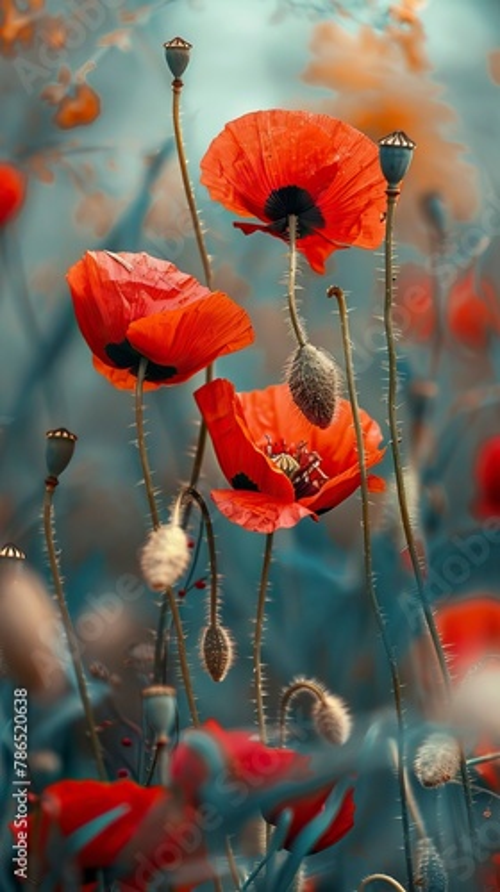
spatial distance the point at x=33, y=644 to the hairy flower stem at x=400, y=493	119 millimetres.
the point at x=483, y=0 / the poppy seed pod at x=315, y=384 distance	150 millimetres.
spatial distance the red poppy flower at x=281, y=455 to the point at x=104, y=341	65 millimetres.
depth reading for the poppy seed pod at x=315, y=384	703 millimetres.
